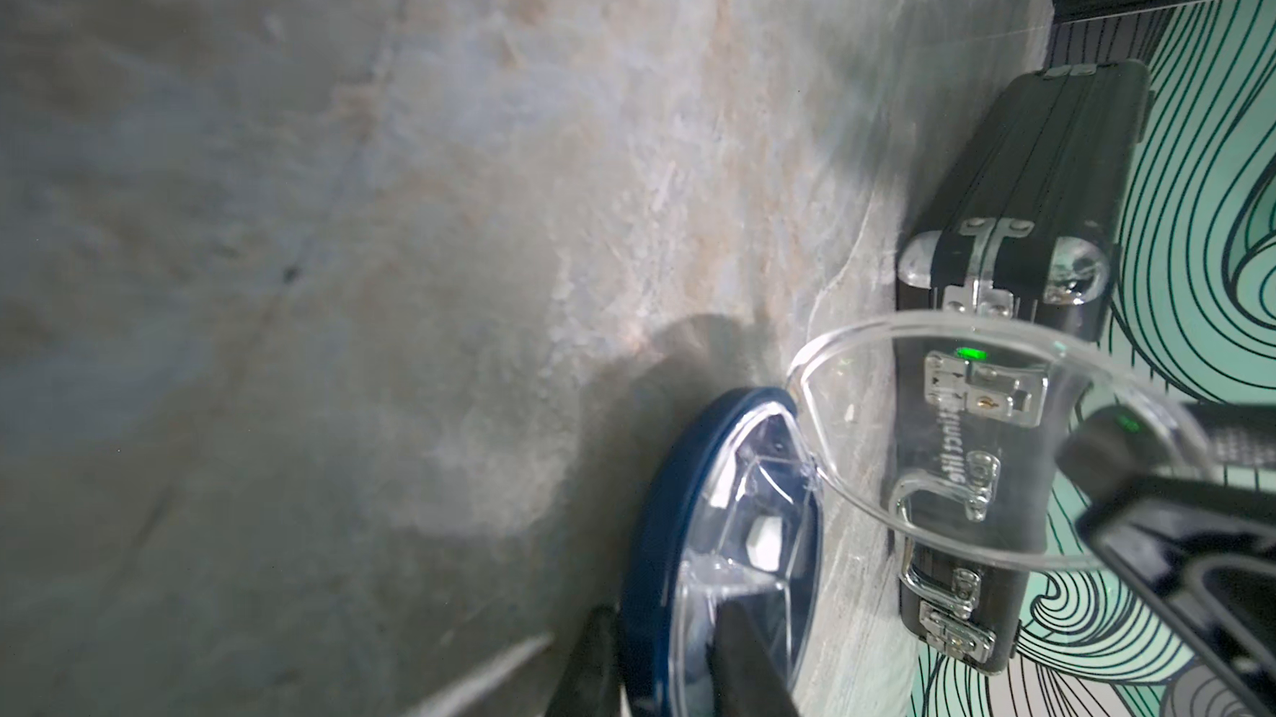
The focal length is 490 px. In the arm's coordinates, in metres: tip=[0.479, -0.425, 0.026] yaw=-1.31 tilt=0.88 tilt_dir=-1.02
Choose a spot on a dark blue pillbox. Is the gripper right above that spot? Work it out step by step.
Dark blue pillbox: pixel (656, 540)
Where the gripper would land: (666, 615)
Offset right in the image ≈ -0.002 m
Offset up in the image ≈ 0.016 m
Image right, in the arm's axes = (cos(yaw), sin(yaw)) = (cos(-1.31), sin(-1.31)) = (0.258, -0.966)
Image up, in the arm's axes = (-sin(yaw), cos(yaw)) = (0.966, 0.258)
Move = offset right · image right + offset up · image up = -0.002 · (0.258, -0.966) + 0.016 · (0.966, 0.258) = (0.015, 0.006) m
Target = tip + move = (0.479, -0.425) + (0.015, 0.006) = (0.494, -0.419) m
Length of the move = √(0.015² + 0.006²) = 0.016 m
Lined up (within 0.02 m)? 0.016 < 0.02, so yes
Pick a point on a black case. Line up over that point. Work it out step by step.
Black case: pixel (1031, 165)
Where the gripper would land: (666, 615)
Offset right in the image ≈ 0.204 m
Offset up in the image ≈ 0.090 m
Image right, in the arm's axes = (cos(yaw), sin(yaw)) = (cos(-1.31), sin(-1.31)) = (0.258, -0.966)
Image up, in the arm's axes = (-sin(yaw), cos(yaw)) = (0.966, 0.258)
Move = offset right · image right + offset up · image up = 0.204 · (0.258, -0.966) + 0.090 · (0.966, 0.258) = (0.140, -0.174) m
Target = tip + move = (0.479, -0.425) + (0.140, -0.174) = (0.619, -0.599) m
Length of the move = √(0.140² + (-0.174)²) = 0.223 m
Lined up before the move (within 0.02 m)? 0.223 ≥ 0.02, so no
